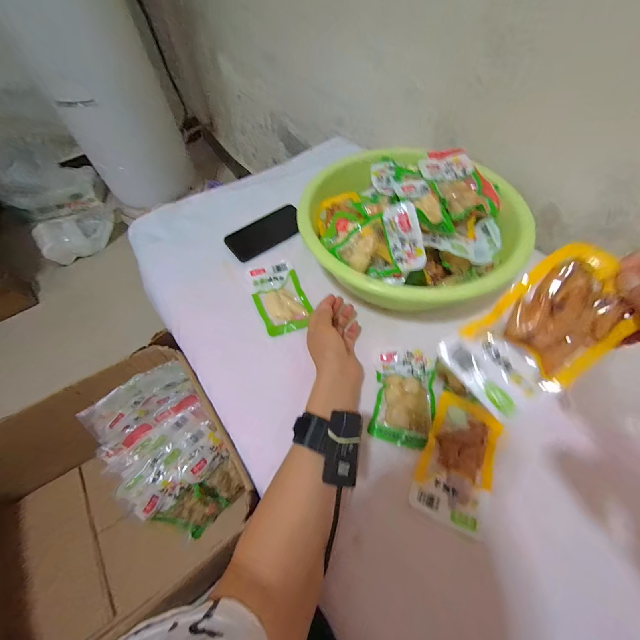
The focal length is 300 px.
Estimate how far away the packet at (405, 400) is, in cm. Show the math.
Edge pixels: (413, 350), (398, 446)
Real size ≈ 12.6 cm
Size in the image = √((413 − 398)² + (446 − 350)²) = 97 px
Depth = focal length × real size / size in the image = 300 × 12.6 / 97 = 39.0 cm
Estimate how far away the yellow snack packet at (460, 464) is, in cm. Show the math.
Edge pixels: (470, 400), (443, 523)
Real size ≈ 14.7 cm
Size in the image = √((470 − 443)² + (523 − 400)²) = 126 px
Depth = focal length × real size / size in the image = 300 × 14.7 / 126 = 35.0 cm
